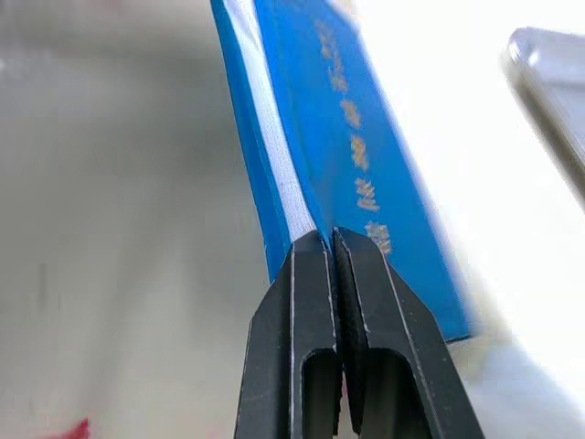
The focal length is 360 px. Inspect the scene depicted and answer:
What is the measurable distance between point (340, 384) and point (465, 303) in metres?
0.103

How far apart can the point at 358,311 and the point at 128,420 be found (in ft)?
0.259

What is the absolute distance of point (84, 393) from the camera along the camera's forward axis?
10.0 centimetres

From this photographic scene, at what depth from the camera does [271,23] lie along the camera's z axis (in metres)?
0.143

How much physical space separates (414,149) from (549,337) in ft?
0.335

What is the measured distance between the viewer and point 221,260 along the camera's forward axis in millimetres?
127

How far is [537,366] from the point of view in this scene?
14.1 centimetres

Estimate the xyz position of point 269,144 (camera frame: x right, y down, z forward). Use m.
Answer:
(-0.007, -0.022, 0.111)

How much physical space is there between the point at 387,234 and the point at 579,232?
0.438ft

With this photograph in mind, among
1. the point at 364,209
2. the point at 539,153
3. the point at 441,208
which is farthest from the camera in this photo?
the point at 539,153

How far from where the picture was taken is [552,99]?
0.253 m

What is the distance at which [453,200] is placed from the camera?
173 millimetres

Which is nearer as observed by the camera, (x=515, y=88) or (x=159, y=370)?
(x=159, y=370)

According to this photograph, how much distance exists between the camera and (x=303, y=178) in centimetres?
10.5

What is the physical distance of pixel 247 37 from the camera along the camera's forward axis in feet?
0.440

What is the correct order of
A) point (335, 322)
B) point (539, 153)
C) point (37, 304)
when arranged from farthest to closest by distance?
point (539, 153), point (37, 304), point (335, 322)

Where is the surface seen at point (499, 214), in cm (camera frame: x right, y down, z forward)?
(10.6, -0.1, 18.1)

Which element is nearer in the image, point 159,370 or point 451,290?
point 159,370

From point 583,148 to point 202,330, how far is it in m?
0.259

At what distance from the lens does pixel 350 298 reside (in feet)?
0.225

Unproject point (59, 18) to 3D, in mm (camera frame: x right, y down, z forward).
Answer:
(-108, -93, 168)

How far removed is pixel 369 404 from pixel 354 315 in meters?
0.015

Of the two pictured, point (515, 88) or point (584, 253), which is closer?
point (584, 253)
